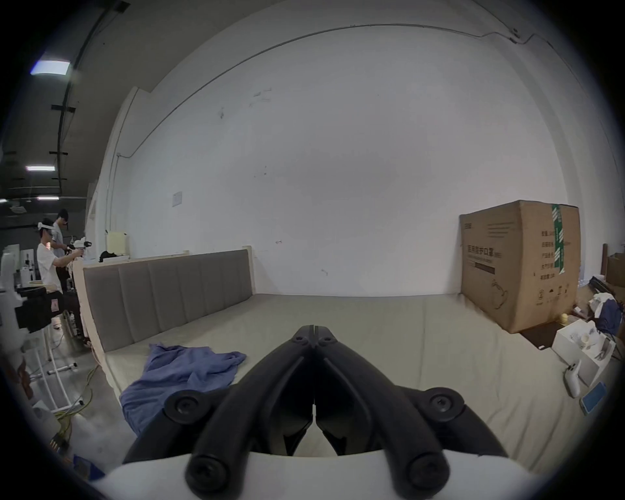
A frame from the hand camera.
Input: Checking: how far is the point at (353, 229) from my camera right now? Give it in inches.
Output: 46.1 in
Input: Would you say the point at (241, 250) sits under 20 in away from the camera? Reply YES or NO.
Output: NO
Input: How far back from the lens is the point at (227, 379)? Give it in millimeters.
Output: 413 mm
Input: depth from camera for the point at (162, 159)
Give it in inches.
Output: 73.4 in
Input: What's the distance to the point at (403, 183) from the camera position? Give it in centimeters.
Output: 104.2 cm
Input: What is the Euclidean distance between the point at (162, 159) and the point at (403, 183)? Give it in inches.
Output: 117.3 in
